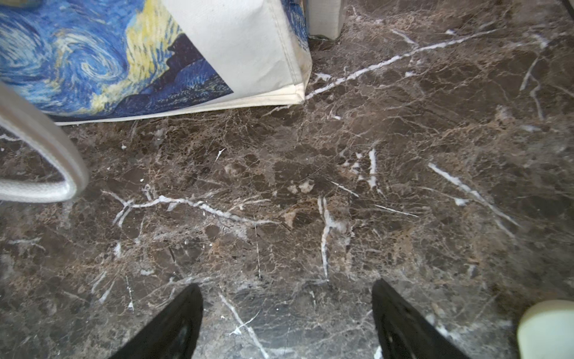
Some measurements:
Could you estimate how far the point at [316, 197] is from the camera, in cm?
approx. 20.9 centimeters
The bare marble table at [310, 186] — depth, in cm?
approx. 21.2 centimeters
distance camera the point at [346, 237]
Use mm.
approx. 195 millimeters
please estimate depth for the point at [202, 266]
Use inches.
approx. 8.0 inches
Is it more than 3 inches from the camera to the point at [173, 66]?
yep
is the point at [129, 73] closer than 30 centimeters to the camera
yep
